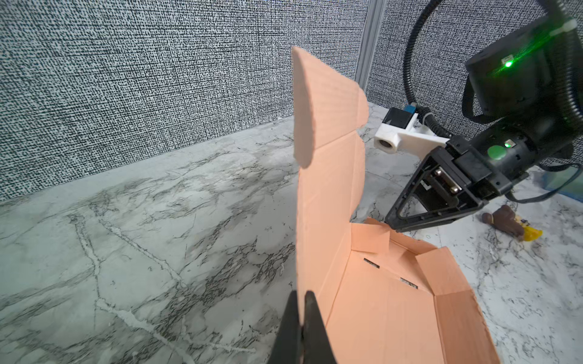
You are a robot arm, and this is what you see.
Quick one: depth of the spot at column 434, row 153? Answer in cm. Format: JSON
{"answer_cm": 20.2}
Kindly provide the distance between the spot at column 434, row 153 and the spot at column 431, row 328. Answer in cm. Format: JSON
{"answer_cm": 15.6}
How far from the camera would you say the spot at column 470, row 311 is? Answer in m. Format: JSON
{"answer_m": 0.179}
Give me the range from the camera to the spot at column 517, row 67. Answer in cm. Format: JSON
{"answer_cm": 17.7}
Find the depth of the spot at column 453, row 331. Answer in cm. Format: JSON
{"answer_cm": 17.8}
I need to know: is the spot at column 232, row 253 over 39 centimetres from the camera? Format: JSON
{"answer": false}
